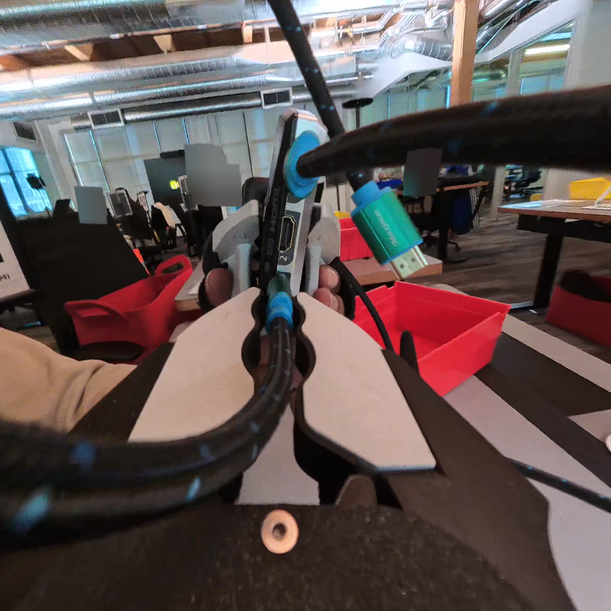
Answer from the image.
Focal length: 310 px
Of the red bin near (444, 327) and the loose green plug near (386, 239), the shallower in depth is the loose green plug.
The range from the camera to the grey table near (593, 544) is 0.283 metres.
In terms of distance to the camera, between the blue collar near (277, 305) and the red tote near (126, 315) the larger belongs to the red tote.
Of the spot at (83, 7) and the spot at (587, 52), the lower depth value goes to the spot at (83, 7).
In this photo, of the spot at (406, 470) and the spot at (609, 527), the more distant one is the spot at (609, 527).
